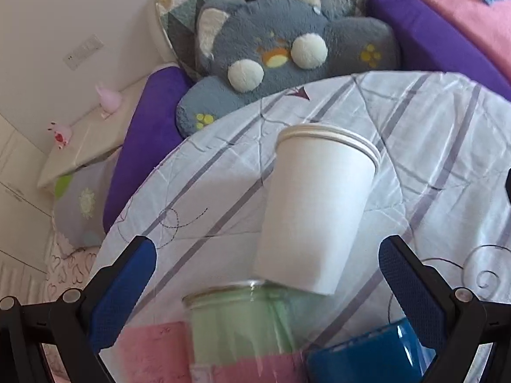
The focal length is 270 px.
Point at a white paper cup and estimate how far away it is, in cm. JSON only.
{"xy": [326, 167], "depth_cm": 15.1}
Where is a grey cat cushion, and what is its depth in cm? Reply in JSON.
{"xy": [275, 43], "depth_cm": 65.7}
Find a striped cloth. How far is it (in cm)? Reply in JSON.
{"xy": [450, 139], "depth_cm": 18.4}
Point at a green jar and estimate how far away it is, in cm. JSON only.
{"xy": [243, 319], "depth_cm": 12.0}
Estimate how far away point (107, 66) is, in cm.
105.4
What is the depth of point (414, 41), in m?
0.48
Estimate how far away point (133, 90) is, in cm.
110.1
